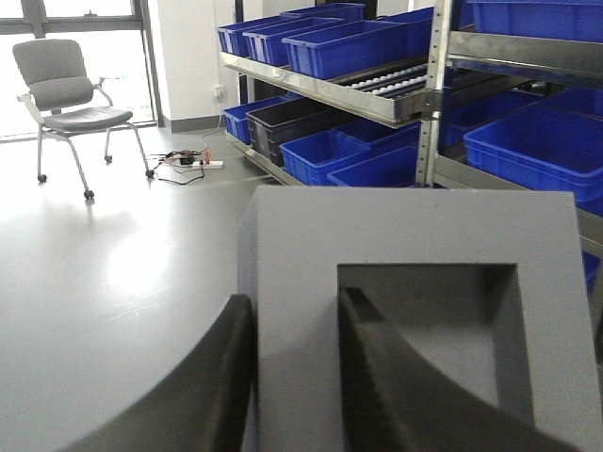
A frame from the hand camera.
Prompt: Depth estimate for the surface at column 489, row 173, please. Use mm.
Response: 1444 millimetres

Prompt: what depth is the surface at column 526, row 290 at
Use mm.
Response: 130 millimetres

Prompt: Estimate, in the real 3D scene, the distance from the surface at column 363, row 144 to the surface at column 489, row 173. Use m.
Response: 0.934 metres

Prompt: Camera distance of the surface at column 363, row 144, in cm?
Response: 231.9 centimetres

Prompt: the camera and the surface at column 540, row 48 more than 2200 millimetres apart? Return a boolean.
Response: False

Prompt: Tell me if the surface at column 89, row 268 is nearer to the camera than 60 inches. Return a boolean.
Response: False

